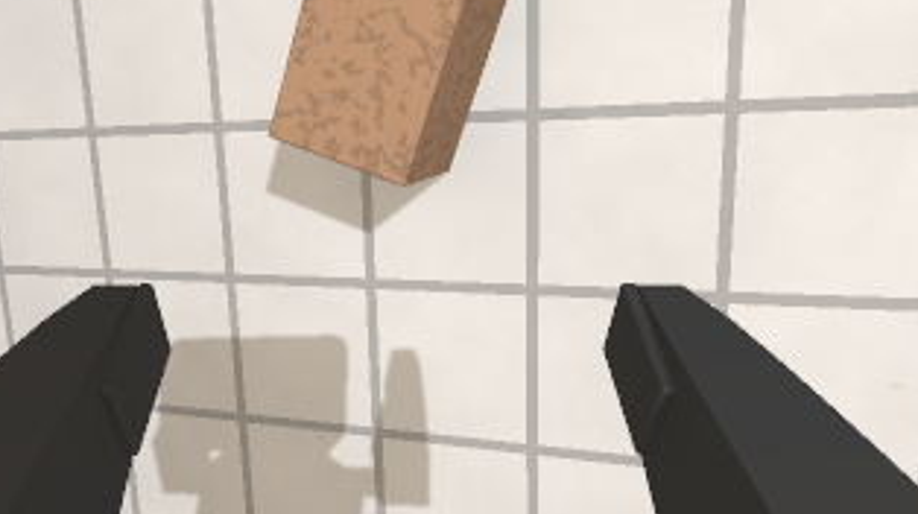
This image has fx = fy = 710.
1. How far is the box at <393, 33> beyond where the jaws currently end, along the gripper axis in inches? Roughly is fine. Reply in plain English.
That'd be 4 inches.
